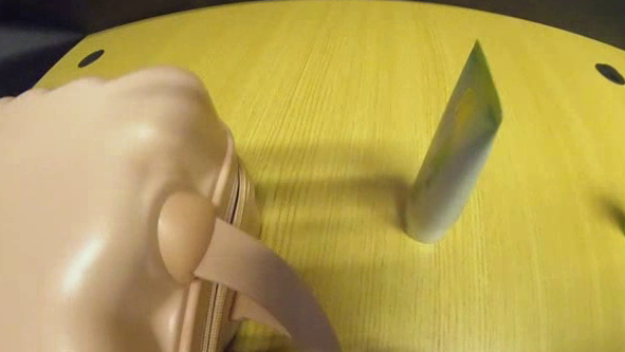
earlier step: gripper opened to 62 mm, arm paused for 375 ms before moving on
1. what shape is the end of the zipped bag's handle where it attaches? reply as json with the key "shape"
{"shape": "oval"}
2. Going by depth from the camera, is pixel [264, 125] the nearer one relative to pixel [379, 186]?
Nope.
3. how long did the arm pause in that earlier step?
375 ms
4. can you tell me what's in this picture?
a shiny pinkish-beige zipped bag with a handle sits on a yellow wood-grain table near a pale tube standing on its cap end.
5. How far does the counter at [581, 331] lie from the point of view of this shot?
Around 0.171m.
6. Can you tell me which is farther away, pixel [290, 215] or pixel [259, 107]?
Pixel [259, 107].
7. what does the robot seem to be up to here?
maybe packing or unpacking a bag
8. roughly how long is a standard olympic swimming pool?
50 meters
